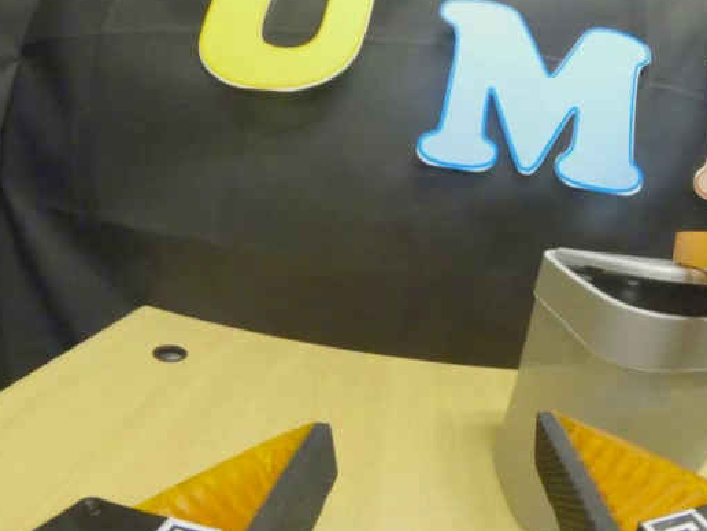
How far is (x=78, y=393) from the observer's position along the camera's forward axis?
516 millimetres

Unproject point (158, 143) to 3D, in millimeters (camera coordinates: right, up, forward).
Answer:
(-369, 242, 725)

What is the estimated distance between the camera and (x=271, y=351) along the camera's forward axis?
2.473 ft

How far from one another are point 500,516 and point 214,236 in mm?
661

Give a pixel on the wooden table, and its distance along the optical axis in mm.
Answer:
[211, 413], 549 mm

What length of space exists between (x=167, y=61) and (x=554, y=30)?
2.337 ft

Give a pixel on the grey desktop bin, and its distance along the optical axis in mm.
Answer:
(622, 386), 275 mm

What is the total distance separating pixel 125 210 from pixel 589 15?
38.43 inches

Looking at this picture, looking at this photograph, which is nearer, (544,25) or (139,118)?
(544,25)

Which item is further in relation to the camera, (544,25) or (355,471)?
(544,25)

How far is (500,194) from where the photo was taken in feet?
2.289

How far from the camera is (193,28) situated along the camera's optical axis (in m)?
0.662

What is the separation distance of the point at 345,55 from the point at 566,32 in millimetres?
403

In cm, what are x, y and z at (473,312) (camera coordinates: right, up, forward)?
(21.2, -9.7, 75.8)

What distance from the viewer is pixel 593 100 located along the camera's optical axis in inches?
24.78

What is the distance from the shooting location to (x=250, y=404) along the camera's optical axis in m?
0.587

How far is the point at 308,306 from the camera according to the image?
0.783m

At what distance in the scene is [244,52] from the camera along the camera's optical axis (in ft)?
2.198

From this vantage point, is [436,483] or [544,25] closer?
[436,483]
